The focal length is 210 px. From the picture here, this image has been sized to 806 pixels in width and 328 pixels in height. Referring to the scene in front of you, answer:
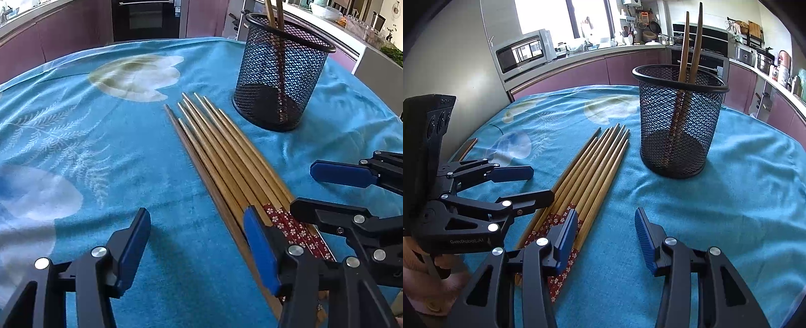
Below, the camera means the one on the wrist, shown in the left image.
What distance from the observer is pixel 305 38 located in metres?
0.175

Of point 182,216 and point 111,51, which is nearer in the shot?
point 182,216

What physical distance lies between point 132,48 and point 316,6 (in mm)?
1024

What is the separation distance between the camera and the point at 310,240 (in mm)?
123

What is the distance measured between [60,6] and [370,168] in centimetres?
149.7

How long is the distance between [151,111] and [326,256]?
19.6 centimetres

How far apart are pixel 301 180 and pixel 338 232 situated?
71 mm

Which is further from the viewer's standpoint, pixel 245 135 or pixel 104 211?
pixel 245 135

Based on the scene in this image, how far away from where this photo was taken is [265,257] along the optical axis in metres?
0.080

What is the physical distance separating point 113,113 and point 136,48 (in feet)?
0.530

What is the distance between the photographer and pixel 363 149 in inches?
7.79

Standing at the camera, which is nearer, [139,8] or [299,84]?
[299,84]

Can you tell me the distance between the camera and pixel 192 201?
0.459 feet

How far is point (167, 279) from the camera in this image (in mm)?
105

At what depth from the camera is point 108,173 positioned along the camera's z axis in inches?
5.72

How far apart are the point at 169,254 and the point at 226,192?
0.058m

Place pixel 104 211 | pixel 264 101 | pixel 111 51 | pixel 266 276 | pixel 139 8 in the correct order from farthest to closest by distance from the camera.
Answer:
pixel 139 8 → pixel 111 51 → pixel 264 101 → pixel 104 211 → pixel 266 276

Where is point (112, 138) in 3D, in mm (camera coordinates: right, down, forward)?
(-78, -22, 167)

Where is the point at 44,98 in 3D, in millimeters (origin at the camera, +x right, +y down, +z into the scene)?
(-195, -80, 191)

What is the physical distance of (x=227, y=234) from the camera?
0.127m

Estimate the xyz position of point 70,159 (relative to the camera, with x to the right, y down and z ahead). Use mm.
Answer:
(-108, -3, 147)

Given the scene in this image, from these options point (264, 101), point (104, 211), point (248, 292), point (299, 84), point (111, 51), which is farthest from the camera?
point (111, 51)

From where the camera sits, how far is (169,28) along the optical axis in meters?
1.927
